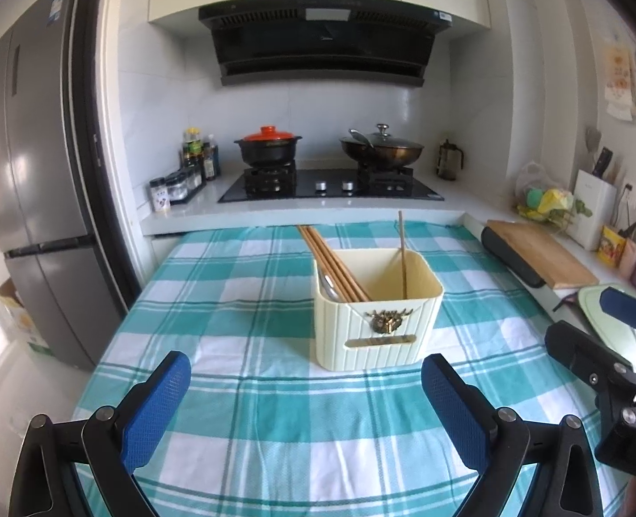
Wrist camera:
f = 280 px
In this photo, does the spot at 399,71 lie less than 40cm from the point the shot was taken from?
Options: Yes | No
No
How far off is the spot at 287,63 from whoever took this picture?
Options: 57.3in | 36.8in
36.8in
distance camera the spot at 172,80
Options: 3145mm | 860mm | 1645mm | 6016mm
860mm
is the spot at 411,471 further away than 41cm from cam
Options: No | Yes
No
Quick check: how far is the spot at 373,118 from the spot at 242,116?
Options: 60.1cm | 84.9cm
60.1cm
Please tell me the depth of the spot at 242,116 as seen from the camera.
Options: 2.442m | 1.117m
1.117m
